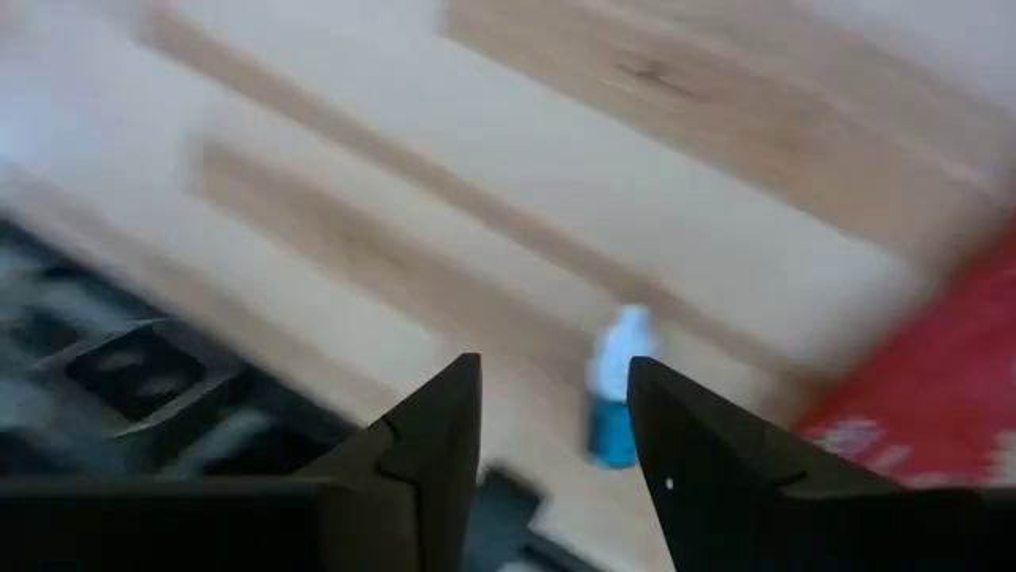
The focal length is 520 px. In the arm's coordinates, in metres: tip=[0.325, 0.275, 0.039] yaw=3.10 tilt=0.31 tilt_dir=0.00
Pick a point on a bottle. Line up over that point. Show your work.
Bottle: pixel (626, 342)
Spot straight below the gripper: (596, 293)
Error right in the image: about 0.010 m
Error up in the image: about -0.014 m
Image right, in the arm's axes = (cos(yaw), sin(yaw)) = (cos(3.10), sin(3.10)) = (-0.999, 0.042)
Image up, in the arm's axes = (-sin(yaw), cos(yaw)) = (-0.042, -0.999)
Move = error right * image right + error up * image up = 0.010 * (-0.999, 0.042) + (-0.014) * (-0.042, -0.999) = (-0.009, 0.014) m
Goal = tip + move = (0.325, 0.275) + (-0.009, 0.014) = (0.316, 0.289) m
Length of the move = sqrt((-0.009)^2 + 0.014^2) = 0.017 m
Lined up before the move (within 0.02 m)? 0.017 < 0.02, so yes
